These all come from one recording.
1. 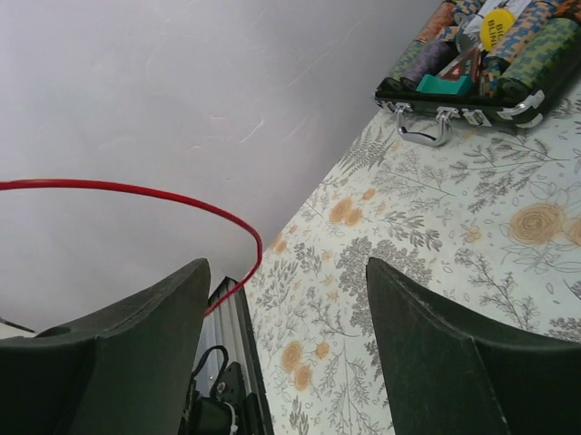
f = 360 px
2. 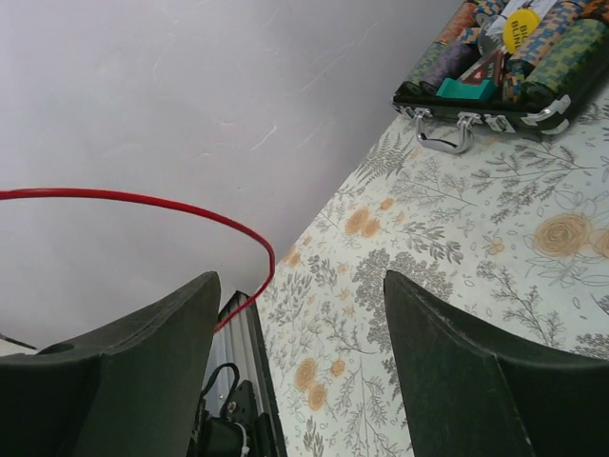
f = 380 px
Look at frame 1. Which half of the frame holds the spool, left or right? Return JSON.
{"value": "right"}
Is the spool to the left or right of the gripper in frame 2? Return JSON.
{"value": "right"}
